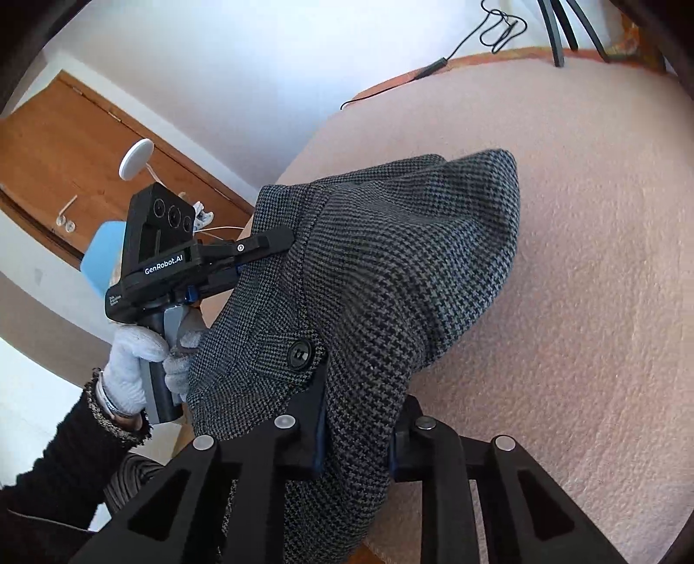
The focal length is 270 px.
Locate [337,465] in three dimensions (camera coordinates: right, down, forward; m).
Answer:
(-0.004, 0.057, 0.083)

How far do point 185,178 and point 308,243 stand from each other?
4.879 ft

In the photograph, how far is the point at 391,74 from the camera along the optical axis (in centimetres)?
41.2

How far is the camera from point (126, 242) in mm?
152

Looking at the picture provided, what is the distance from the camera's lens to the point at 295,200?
6.67 inches

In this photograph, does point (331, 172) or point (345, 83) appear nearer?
point (331, 172)

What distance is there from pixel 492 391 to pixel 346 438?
7.7 cm

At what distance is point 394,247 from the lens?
0.098m

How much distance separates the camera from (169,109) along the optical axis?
33.03 inches

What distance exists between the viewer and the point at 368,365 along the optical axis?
3.41 inches

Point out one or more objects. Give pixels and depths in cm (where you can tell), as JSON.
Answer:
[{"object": "pants", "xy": [412, 260], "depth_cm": 9.3}, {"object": "black button", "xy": [300, 352], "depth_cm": 12.8}, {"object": "wooden door", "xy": [65, 143]}]

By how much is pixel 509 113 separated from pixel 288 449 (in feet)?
0.995

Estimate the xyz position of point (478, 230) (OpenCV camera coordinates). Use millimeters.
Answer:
(55, -30, 101)

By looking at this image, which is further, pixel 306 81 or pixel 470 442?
pixel 306 81

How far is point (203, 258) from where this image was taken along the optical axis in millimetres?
135

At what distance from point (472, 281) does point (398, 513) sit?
0.385 ft

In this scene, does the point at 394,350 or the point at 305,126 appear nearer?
the point at 394,350

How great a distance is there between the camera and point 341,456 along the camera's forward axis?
81 millimetres
